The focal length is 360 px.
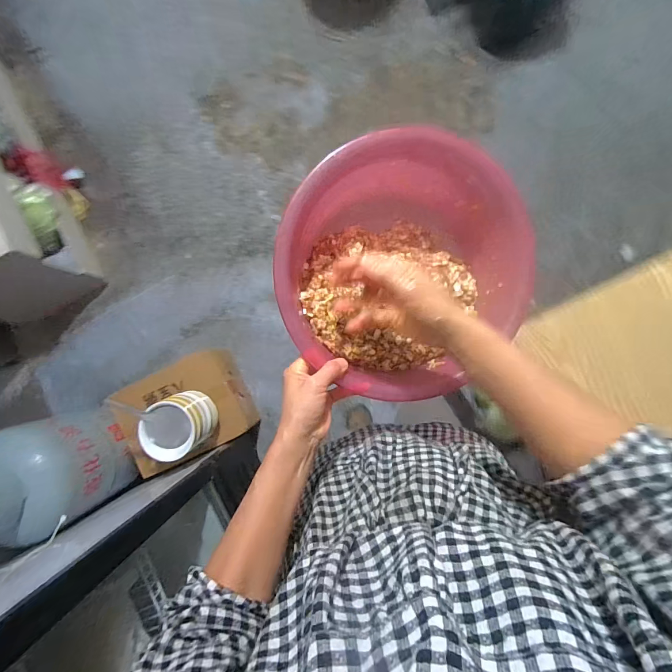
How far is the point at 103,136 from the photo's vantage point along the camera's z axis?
141.1 cm

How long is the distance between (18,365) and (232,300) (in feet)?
3.283

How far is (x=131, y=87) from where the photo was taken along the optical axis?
141.7 centimetres

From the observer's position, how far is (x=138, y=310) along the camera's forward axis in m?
1.348

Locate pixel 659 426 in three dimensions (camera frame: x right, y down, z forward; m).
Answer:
(0.525, 0.151, 0.606)

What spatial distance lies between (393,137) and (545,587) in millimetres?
440

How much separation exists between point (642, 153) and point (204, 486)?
1.879 metres

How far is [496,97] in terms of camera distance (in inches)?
61.53

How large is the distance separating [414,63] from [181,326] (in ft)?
4.393

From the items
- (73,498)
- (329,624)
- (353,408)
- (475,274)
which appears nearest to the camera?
(329,624)

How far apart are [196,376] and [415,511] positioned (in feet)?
3.316

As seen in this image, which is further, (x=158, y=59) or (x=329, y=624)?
(x=158, y=59)

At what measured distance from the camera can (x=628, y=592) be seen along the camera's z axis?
0.204 metres

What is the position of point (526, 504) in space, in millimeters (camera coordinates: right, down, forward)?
(220, 198, 419)

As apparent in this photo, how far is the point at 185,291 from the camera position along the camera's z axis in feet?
4.466

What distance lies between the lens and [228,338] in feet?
4.555

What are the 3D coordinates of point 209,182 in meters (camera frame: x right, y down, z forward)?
(-0.500, -0.599, 1.399)

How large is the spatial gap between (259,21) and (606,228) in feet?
4.818

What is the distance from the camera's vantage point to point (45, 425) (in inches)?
38.21

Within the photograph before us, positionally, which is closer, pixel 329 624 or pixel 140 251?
pixel 329 624

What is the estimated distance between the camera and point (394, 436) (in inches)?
18.32

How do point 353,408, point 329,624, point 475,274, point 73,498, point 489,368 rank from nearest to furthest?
point 329,624, point 489,368, point 475,274, point 73,498, point 353,408

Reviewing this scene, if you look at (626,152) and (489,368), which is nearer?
(489,368)
